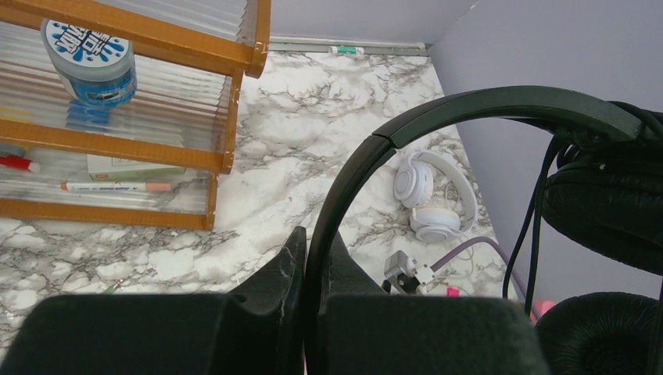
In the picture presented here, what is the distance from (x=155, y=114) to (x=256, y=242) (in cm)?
23.3

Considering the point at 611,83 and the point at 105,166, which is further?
the point at 611,83

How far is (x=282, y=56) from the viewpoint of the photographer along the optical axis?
2.114ft

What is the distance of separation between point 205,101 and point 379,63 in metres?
0.400

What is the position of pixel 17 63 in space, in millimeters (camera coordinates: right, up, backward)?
(-375, 152, -397)

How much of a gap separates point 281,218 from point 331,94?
0.277 meters

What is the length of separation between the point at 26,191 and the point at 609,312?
573 millimetres

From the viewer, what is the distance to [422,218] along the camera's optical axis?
2.025 ft

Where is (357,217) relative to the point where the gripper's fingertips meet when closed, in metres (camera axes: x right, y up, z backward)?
(0.049, -0.029, -0.469)

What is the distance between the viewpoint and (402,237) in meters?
0.649

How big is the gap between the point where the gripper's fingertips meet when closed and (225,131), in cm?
26.6

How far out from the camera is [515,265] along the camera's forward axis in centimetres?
76.7

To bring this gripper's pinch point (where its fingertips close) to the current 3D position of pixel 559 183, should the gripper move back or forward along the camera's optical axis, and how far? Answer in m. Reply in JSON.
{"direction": "back", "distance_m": 0.021}

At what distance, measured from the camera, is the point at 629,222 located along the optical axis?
0.381ft

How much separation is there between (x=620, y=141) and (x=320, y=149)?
20.94 inches

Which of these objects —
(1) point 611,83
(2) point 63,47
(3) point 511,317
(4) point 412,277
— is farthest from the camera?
(1) point 611,83

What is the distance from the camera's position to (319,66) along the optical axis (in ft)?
2.226

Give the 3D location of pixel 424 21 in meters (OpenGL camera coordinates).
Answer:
(0.203, 0.386, -0.762)

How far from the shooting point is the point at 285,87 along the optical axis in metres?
0.629

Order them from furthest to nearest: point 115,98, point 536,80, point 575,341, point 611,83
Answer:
point 536,80 → point 611,83 → point 115,98 → point 575,341

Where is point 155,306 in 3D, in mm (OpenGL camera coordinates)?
(-17, -11, -32)

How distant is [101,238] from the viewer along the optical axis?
0.439 m

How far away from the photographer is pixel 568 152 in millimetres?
126

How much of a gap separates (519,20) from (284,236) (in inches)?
25.06

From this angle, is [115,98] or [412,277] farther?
[412,277]

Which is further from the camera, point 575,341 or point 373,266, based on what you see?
point 373,266

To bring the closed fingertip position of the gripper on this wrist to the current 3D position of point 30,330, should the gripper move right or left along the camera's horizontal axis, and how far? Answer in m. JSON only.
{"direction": "left", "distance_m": 0.021}
